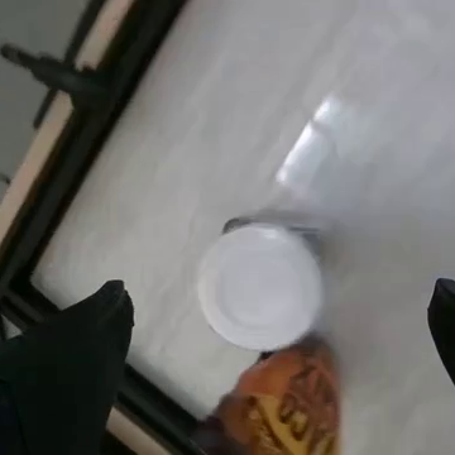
1. how much to nudge the hand left or right for the stray jar at (x=259, y=285)
Give it in meters.
Left 0.004 metres
2. I'd like to know the vertical offset, gripper frame, from my fingers' line to the orange packet at (x=276, y=405).
[A] down 0.076 metres [B] up 0.076 metres
[A]
3. Guess how far the stray jar at (x=259, y=285) is from the lens.
[A] 0.034 metres [B] 0.070 metres [C] 0.146 metres [D] 0.016 metres
[C]
4. Teleop check — nudging the hand 0.019 metres forward, would it still be short of the orange packet at (x=276, y=405)?
[A] No [B] Yes
[B]
